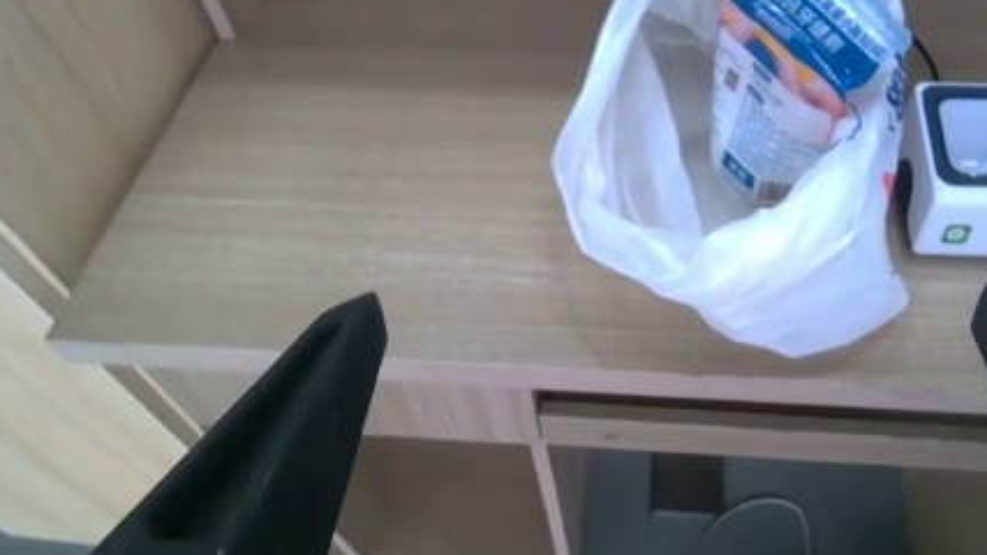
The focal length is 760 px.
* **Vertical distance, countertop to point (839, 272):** 0.068 meters
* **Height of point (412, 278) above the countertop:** 0.000 meters
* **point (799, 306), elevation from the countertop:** 0.054 meters
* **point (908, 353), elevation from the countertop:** 0.000 meters
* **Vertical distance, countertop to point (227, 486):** 0.325 meters
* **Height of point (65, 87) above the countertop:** 0.070 meters
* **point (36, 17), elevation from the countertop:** 0.114 meters
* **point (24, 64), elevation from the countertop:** 0.100 meters
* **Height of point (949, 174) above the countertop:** 0.059 meters
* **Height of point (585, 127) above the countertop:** 0.060 meters
